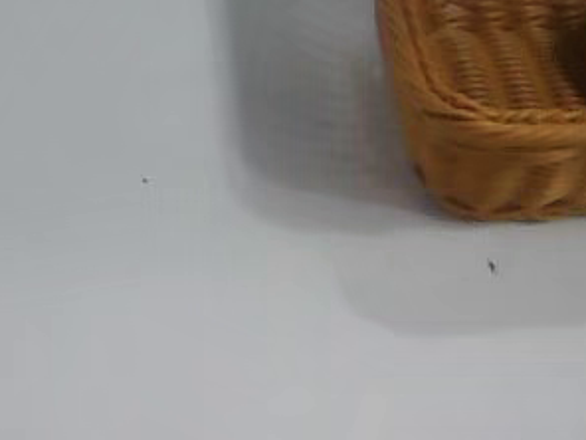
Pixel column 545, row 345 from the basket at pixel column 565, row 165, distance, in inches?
I get 3.1 inches.
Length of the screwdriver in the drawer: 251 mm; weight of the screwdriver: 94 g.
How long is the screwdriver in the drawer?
The screwdriver in the drawer is 251 mm long.
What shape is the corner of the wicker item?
Rounded
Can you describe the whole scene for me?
A brown woven basket is partly in view at the upper right, resting on a smooth, pale grey or white surface. Soft shadows fall around it, and a couple of tiny dark specks are visible on the otherwise bare surface.
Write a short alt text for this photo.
The corner of a brown wicker basket on a plain pale surface.
